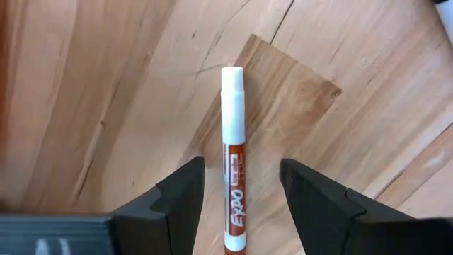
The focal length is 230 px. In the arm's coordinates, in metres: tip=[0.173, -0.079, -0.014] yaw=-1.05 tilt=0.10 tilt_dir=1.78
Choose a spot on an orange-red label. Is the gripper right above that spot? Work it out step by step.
Orange-red label: at (237, 184)
Going straight down, the gripper lands at: (249, 170)
Offset right in the image ≈ -0.005 m
Offset up in the image ≈ -0.003 m
Image right, in the arm's axes = (cos(yaw), sin(yaw)) = (cos(-1.05), sin(-1.05)) = (0.498, -0.867)
Image up, in the arm's axes = (-sin(yaw), cos(yaw)) = (0.867, 0.498)
Move = offset right × image right + offset up × image up = -0.005 × (0.498, -0.867) + (-0.003) × (0.867, 0.498) = (-0.005, 0.003) m
Target = tip + move = (0.173, -0.079) + (-0.005, 0.003) = (0.168, -0.076) m
Length of the move = √((-0.005)² + 0.003²) = 0.006 m
Lined up (within 0.02 m)? 0.006 < 0.02, so yes
